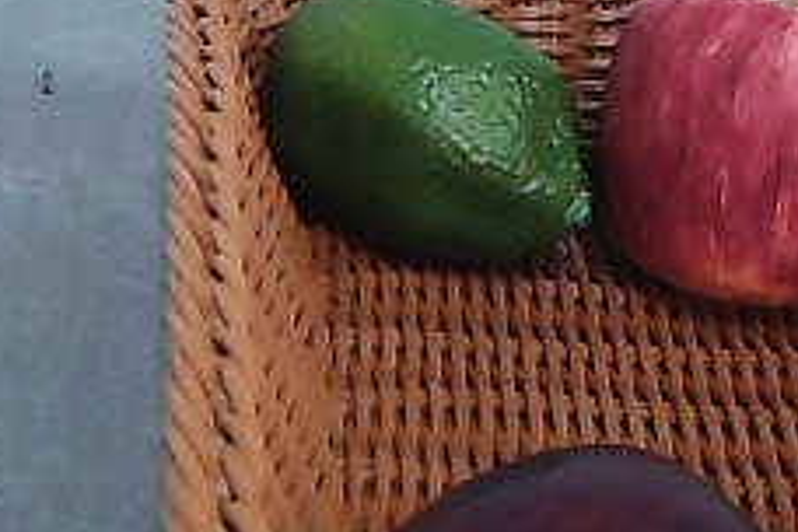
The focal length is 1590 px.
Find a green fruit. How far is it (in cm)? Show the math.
Pixel: (421, 120)
Opposite edges: (269, 55), (586, 203)
Apparent size = sqrt((586 - 269)**2 + (203 - 55)**2) = 350 px
True size ~ 8.1 cm
Distance = focal length * true size / apparent size = 1590 * 8.1 / 350 = 36.8 cm
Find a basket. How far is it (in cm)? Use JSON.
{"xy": [344, 376], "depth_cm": 33.5}
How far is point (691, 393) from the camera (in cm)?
34.1
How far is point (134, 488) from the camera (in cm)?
31.8
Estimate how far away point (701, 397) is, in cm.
34.0
